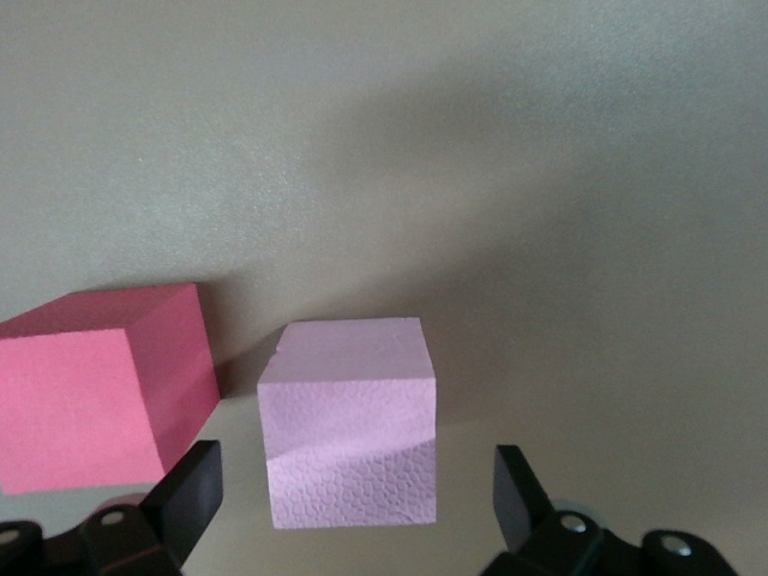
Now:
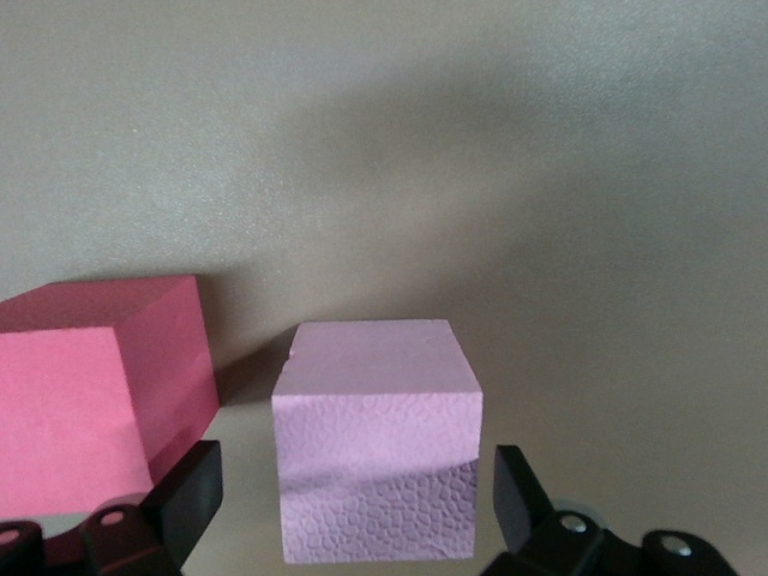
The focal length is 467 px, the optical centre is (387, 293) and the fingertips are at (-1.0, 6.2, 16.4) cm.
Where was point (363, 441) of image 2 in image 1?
[335, 421]
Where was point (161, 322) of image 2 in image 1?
[166, 324]
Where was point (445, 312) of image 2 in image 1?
[417, 310]
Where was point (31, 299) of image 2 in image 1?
[56, 307]
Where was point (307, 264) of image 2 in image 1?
[293, 271]
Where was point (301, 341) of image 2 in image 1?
[287, 338]
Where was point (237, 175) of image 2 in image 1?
[229, 195]
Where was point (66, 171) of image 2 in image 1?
[83, 195]
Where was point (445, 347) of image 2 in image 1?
[412, 341]
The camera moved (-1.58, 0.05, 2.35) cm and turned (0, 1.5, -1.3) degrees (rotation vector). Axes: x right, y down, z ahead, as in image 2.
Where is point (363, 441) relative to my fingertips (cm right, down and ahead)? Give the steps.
Same point in image 1: (335, 421)
Lens distortion: small
Without the rotation = (335, 421) rotated by (0, -1.5, 1.3) degrees = (320, 420)
Parallax in x = 320 − 363 = -43 px
Pixels from centre = 320 − 387 = -67 px
Depth = (focal length × move right − pixels from centre × move ahead) ÷ parallax = (467 × (-1.58) − (-67) × 2.35) ÷ (-43) = (-737.86 − (-157.45)) ÷ (-43) = -580.41 ÷ (-43) = 13.5 cm
Right of the camera = (x − centre x) × depth ÷ focal length = (363 − 387) × 13.5 ÷ 467 = -0.7 cm
Down from the camera = (y − centre y) × depth ÷ focal length = (441 − 293) × 13.5 ÷ 467 = 4.3 cm
From the fingertips = (right, down, depth) − fingertips = (-0.7, 4.3, 13.5) − (-1.0, 6.2, 16.4) = (0.3, -1.9, -2.9) cm
If I closed now, would that point be between the fingertips? no
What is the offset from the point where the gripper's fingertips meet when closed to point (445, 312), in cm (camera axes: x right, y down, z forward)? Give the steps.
Same point in image 1: (417, 310)
Lens distortion: small
Without the rotation = (417, 310) rotated by (0, -1.5, 1.3) degrees = (404, 311)
Parallax in x = 404 − 445 = -41 px
Pixels from centre = 404 − 387 = 17 px
Depth = (focal length × move right − pixels from centre × move ahead) ÷ parallax = (467 × (-1.58) − 17 × 2.35) ÷ (-41) = (-737.86 − 39.95) ÷ (-41) = -777.81 ÷ (-41) = 19.0 cm
Right of the camera = (x − centre x) × depth ÷ focal length = (445 − 387) × 19.0 ÷ 467 = 2.4 cm
Down from the camera = (y − centre y) × depth ÷ focal length = (312 − 293) × 19.0 ÷ 467 = 0.8 cm
From the fingertips = (right, down, depth) − fingertips = (2.4, 0.8, 19.0) − (-1.0, 6.2, 16.4) = (3.4, -5.4, 2.6) cm
If I closed now, would that point be between the fingertips? no
